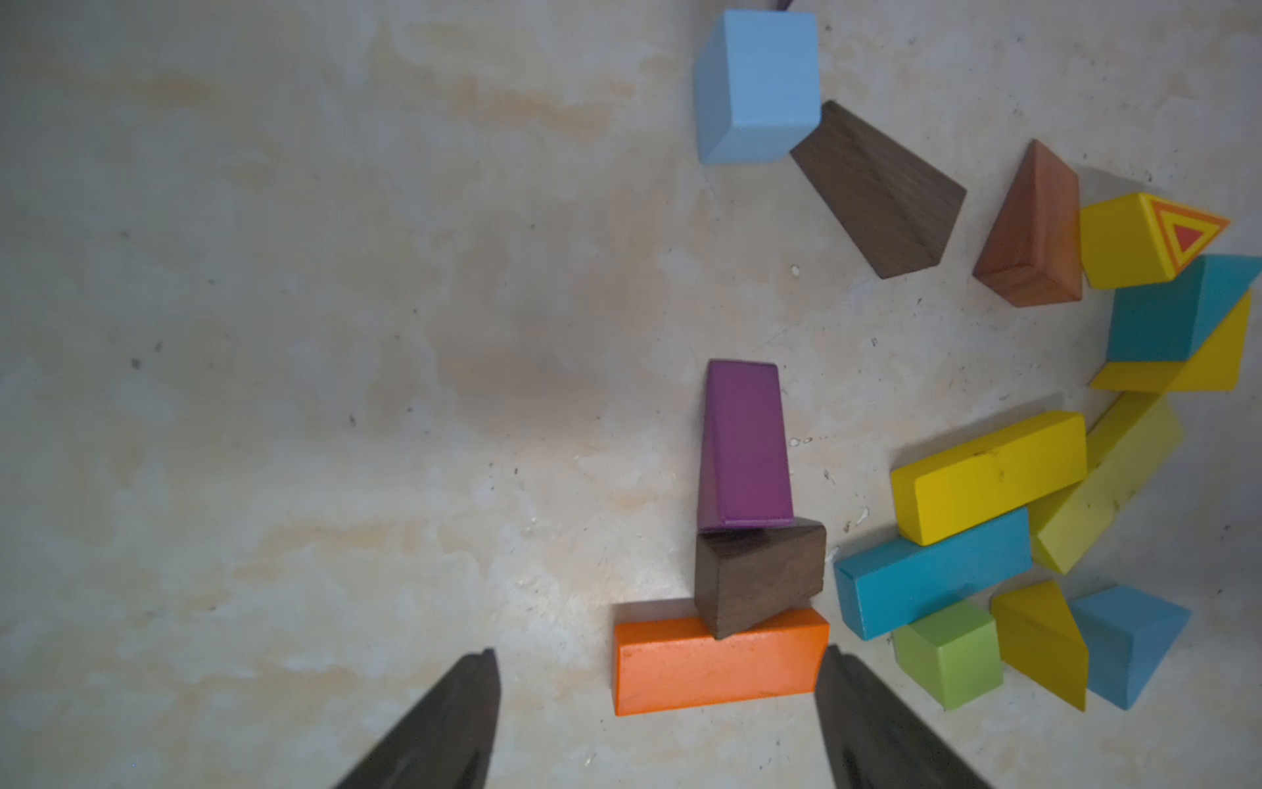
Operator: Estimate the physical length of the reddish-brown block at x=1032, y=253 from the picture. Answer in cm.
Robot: About 5.9 centimeters
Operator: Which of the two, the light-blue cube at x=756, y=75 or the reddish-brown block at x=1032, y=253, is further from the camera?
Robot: The reddish-brown block
